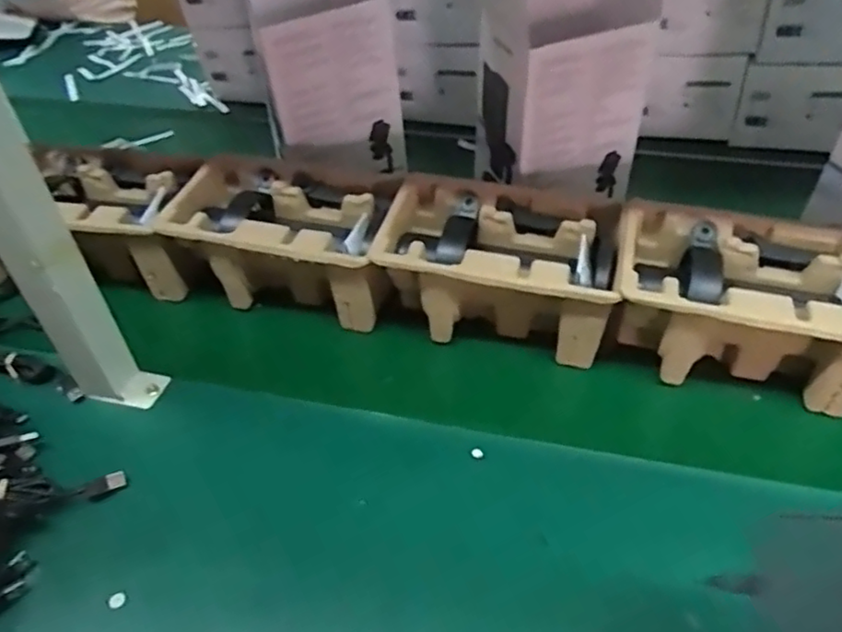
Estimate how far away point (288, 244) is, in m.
0.634
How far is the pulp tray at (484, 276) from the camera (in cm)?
64.1
